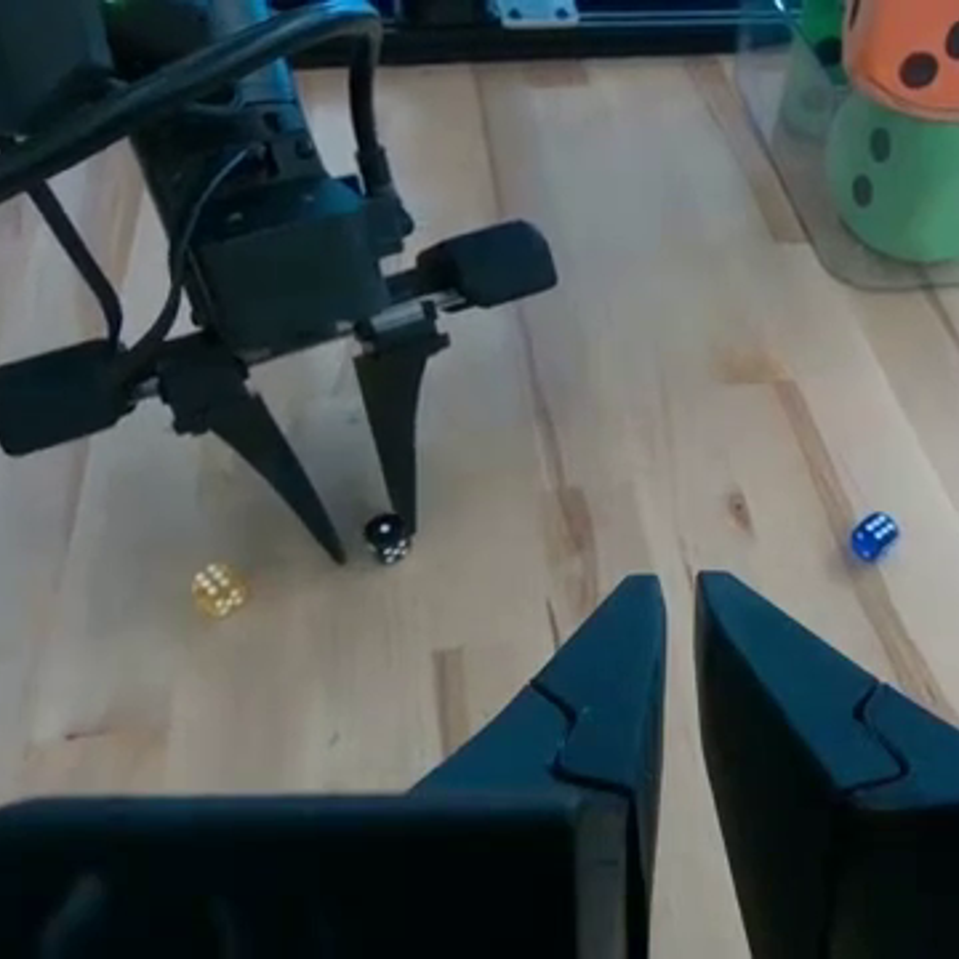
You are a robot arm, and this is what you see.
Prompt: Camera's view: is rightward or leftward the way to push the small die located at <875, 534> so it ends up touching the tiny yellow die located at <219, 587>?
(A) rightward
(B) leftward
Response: (B)

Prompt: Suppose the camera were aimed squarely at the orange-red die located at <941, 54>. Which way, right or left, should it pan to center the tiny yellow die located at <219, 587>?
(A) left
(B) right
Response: (A)

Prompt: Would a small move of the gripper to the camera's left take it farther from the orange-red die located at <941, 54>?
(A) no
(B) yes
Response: (B)

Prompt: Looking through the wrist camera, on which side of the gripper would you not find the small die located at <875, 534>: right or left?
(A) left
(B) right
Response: (A)

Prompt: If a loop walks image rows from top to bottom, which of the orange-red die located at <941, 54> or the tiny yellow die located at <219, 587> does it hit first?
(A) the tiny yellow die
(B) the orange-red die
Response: (B)

